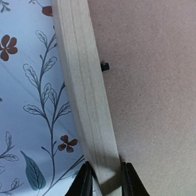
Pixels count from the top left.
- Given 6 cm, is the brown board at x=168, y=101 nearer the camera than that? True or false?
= false
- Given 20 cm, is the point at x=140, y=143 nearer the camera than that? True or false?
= true
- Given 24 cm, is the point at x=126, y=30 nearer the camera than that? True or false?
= true
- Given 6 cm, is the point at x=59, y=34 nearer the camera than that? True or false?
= false
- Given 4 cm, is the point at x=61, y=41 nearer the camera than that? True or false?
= false
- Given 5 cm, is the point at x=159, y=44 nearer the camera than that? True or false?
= false
